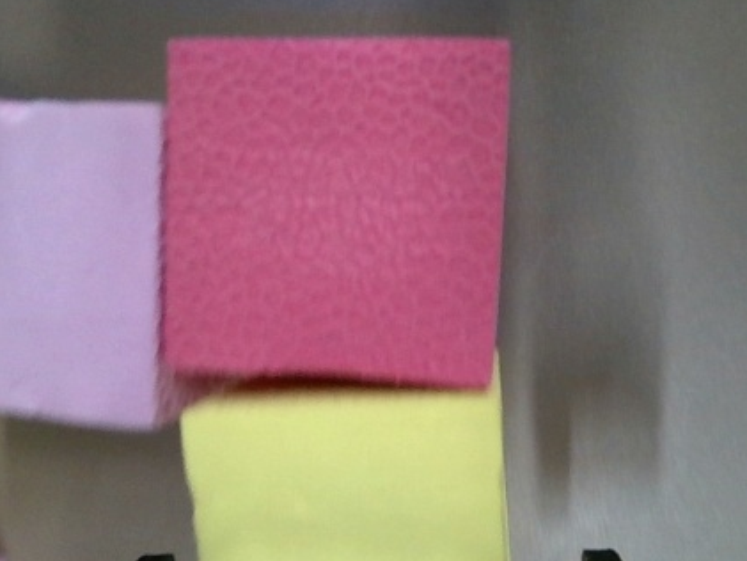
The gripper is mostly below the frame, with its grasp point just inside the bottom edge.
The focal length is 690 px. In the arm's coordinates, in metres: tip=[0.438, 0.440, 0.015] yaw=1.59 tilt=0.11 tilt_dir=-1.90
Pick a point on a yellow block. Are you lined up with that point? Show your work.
Yellow block: at (348, 506)
Going straight down, the gripper lands at: (381, 560)
Error right in the picture ≈ 0.001 m
Error up in the picture ≈ 0.029 m
Picture right, in the arm's axes = (cos(yaw), sin(yaw)) = (cos(1.59), sin(1.59)) = (-0.019, 1.000)
Picture up, in the arm's axes = (-sin(yaw), cos(yaw)) = (-1.000, -0.019)
Move = error right * picture right + error up * picture up = 0.001 * (-0.019, 1.000) + 0.029 * (-1.000, -0.019) = (-0.029, 0.000) m
Goal = tip + move = (0.438, 0.440) + (-0.029, 0.000) = (0.409, 0.440) m
Length of the move = sqrt((-0.029)^2 + 0.000^2) = 0.029 m
Lined up (within 0.02 m)? 0.029 >= 0.02, so no
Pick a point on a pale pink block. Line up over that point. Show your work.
Pale pink block: at (6, 217)
Going straight down, the gripper lands at: (381, 560)
Error right in the picture ≈ -0.053 m
Error up in the picture ≈ 0.080 m
Picture right, in the arm's axes = (cos(yaw), sin(yaw)) = (cos(1.59), sin(1.59)) = (-0.019, 1.000)
Picture up, in the arm's axes = (-sin(yaw), cos(yaw)) = (-1.000, -0.019)
Move = error right * picture right + error up * picture up = -0.053 * (-0.019, 1.000) + 0.080 * (-1.000, -0.019) = (-0.079, -0.055) m
Goal = tip + move = (0.438, 0.440) + (-0.079, -0.055) = (0.359, 0.385) m
Length of the move = sqrt((-0.079)^2 + (-0.055)^2) = 0.096 m
Lined up before moving (within 0.02 m)? 0.096 >= 0.02, so no
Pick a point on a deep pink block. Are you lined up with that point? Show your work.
Deep pink block: at (334, 199)
Going straight down, the gripper lands at: (381, 560)
Error right in the picture ≈ 0.001 m
Error up in the picture ≈ 0.082 m
Picture right, in the arm's axes = (cos(yaw), sin(yaw)) = (cos(1.59), sin(1.59)) = (-0.019, 1.000)
Picture up, in the arm's axes = (-sin(yaw), cos(yaw)) = (-1.000, -0.019)
Move = error right * picture right + error up * picture up = 0.001 * (-0.019, 1.000) + 0.082 * (-1.000, -0.019) = (-0.082, -0.001) m
Goal = tip + move = (0.438, 0.440) + (-0.082, -0.001) = (0.356, 0.439) m
Length of the move = sqrt((-0.082)^2 + (-0.001)^2) = 0.082 m
Lined up (within 0.02 m)? 0.082 >= 0.02, so no
